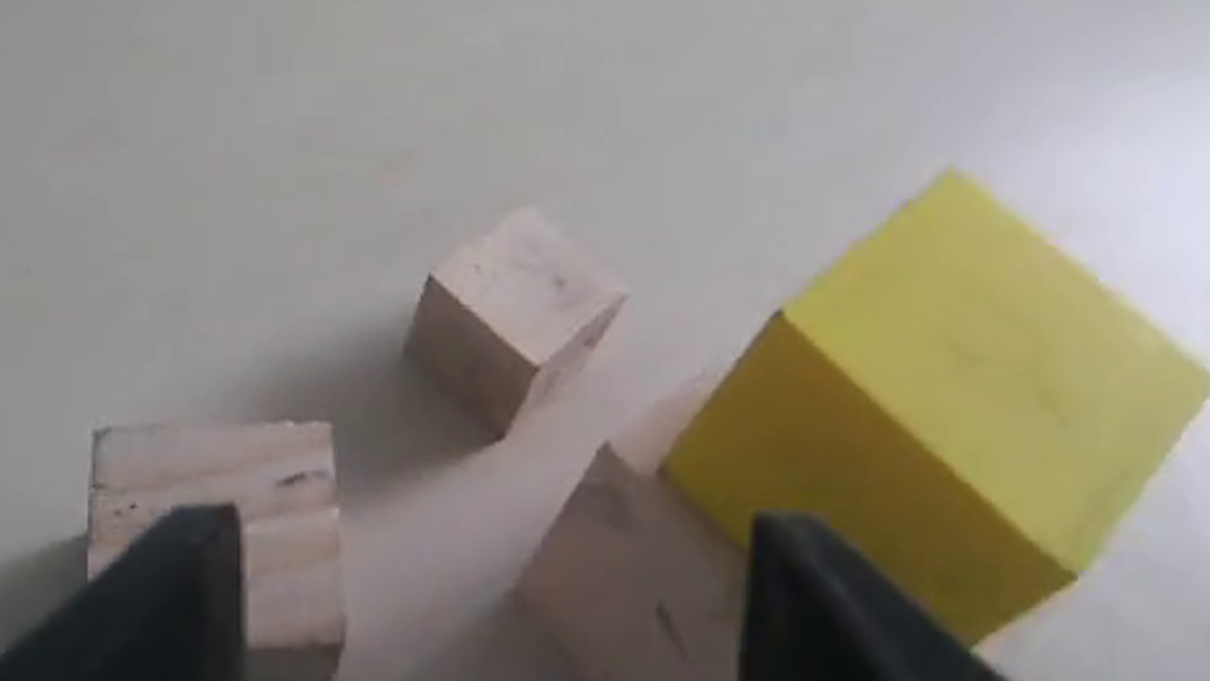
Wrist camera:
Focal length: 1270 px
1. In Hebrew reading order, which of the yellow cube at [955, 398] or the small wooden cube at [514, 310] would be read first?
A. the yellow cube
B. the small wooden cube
A. the yellow cube
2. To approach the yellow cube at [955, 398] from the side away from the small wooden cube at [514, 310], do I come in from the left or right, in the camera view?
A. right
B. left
A. right
